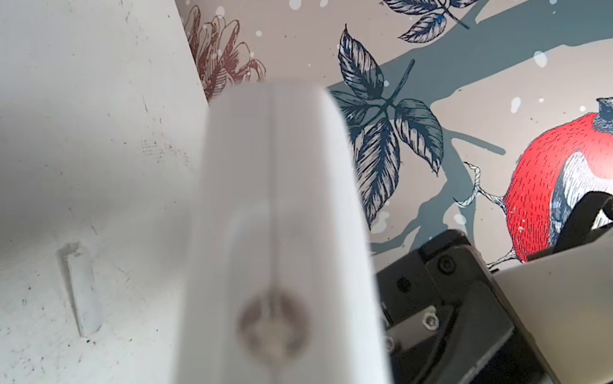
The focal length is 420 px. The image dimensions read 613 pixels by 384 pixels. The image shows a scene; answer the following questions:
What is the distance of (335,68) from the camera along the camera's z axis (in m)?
0.736

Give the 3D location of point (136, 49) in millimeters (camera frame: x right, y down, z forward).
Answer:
(-221, -172, 521)

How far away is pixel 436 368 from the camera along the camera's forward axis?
0.145m

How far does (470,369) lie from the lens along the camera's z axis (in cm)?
14.6

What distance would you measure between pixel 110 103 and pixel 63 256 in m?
0.174

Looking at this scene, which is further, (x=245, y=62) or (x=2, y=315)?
(x=245, y=62)

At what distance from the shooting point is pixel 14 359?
10.48 inches

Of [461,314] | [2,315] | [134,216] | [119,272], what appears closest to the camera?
[461,314]

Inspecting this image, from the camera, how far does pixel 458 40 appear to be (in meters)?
0.695

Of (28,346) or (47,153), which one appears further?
(47,153)

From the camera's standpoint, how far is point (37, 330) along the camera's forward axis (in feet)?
0.942

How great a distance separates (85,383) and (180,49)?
1.622 feet

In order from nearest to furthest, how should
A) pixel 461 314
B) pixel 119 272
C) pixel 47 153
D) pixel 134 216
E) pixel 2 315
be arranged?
pixel 461 314
pixel 2 315
pixel 47 153
pixel 119 272
pixel 134 216

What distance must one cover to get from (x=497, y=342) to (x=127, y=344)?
31.4cm

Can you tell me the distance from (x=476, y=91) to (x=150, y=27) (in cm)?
52.6

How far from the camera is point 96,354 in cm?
33.2

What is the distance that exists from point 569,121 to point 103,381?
0.723 meters

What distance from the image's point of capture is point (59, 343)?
302 mm

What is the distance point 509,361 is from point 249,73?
677mm

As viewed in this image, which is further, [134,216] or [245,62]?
[245,62]

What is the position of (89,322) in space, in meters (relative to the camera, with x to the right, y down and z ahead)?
(-0.170, 0.093, 0.334)

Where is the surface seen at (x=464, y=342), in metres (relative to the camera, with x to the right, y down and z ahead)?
(0.053, 0.046, 0.151)

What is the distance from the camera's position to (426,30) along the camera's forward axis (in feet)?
2.297
